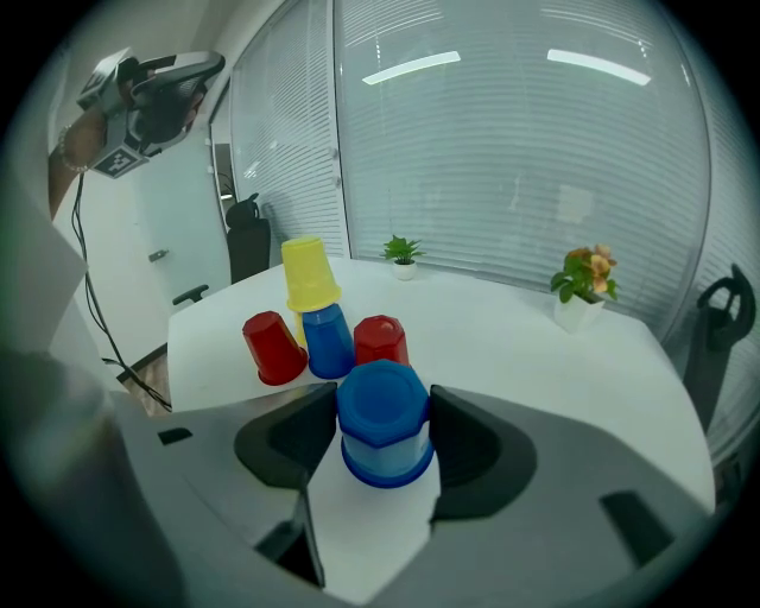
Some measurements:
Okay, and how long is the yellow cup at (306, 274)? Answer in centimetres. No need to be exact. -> 8
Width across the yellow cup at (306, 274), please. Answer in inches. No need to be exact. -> 2
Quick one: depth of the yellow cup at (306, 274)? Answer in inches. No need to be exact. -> 7
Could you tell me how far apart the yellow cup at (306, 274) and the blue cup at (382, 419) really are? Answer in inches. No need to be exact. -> 6
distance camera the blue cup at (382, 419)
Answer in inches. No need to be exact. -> 3
